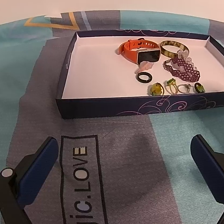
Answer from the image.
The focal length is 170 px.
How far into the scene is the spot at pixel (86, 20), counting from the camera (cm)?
34.2 centimetres.
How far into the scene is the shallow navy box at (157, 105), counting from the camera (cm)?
18.3 centimetres.
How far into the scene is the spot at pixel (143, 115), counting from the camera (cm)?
19.5 centimetres.
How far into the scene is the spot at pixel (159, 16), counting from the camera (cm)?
34.4 centimetres.
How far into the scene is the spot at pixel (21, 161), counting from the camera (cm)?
8.1 centimetres.
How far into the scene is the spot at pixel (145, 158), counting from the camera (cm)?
15.9 centimetres.
